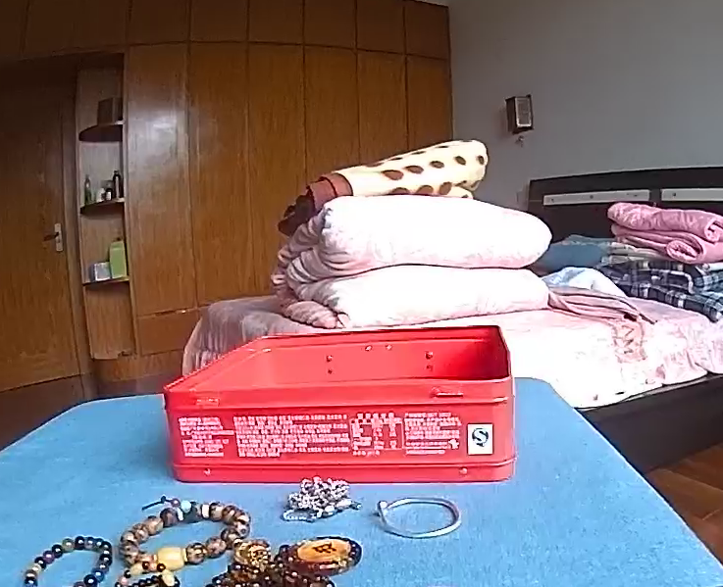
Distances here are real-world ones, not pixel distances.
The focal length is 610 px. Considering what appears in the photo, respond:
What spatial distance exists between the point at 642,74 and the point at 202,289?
9.192 ft

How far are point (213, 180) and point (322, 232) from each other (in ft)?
7.933

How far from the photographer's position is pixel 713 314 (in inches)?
65.06

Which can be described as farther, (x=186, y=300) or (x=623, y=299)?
(x=186, y=300)

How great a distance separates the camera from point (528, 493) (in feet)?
1.142

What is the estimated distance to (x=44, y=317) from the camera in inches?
145.93

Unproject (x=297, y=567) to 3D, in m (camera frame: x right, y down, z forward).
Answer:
(-0.033, 0.129, 0.265)

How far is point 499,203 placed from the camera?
393.9 cm

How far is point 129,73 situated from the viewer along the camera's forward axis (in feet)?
11.140

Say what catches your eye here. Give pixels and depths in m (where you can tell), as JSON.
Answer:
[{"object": "open red tin", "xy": [341, 415], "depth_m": 0.386}, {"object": "bracelets", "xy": [185, 537]}]

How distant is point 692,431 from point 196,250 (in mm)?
2958

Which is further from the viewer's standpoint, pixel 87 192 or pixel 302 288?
pixel 87 192

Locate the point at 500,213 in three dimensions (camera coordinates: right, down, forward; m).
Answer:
(0.370, -0.226, 1.607)

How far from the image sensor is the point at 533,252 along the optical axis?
163.9cm

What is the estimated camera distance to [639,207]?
1939 millimetres

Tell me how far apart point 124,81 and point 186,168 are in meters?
0.713

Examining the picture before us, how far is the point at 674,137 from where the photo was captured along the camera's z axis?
8.787ft

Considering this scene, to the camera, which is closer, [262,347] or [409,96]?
[262,347]
